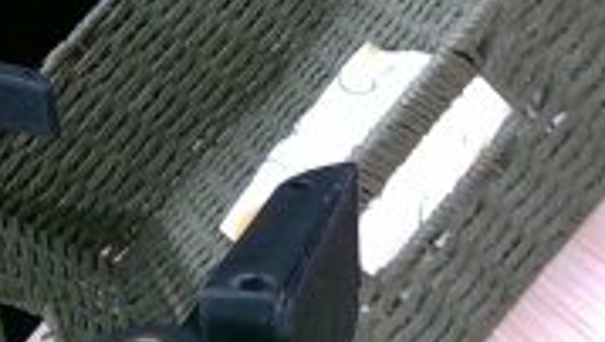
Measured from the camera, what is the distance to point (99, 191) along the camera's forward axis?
0.498 meters

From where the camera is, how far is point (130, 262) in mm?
515

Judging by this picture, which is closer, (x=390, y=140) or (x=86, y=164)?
(x=390, y=140)

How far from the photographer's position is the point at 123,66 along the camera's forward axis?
1.528 feet

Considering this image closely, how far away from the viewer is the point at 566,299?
0.977 feet

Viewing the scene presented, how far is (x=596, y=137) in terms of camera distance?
0.935 ft

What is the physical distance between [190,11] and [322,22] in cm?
8.8

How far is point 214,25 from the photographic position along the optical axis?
476mm

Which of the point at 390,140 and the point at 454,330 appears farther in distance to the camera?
the point at 454,330

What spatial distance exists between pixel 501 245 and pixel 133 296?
276mm

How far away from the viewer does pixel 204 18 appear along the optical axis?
0.472m

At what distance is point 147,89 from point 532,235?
27.2 cm

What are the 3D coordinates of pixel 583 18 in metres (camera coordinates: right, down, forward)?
(0.102, -0.056, 0.255)

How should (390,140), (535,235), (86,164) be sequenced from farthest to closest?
1. (86,164)
2. (535,235)
3. (390,140)

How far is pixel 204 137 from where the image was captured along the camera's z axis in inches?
20.12

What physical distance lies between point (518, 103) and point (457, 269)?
72 mm

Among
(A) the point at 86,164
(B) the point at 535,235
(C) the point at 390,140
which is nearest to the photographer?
(C) the point at 390,140

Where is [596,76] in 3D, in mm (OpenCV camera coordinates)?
(114, -37, 269)

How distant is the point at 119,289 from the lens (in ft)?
1.652

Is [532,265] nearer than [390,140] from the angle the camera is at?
No

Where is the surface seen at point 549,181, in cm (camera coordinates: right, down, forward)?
(10.0, 0.4, 28.6)

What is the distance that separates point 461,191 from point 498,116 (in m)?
0.067

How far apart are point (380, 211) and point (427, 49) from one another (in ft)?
0.374
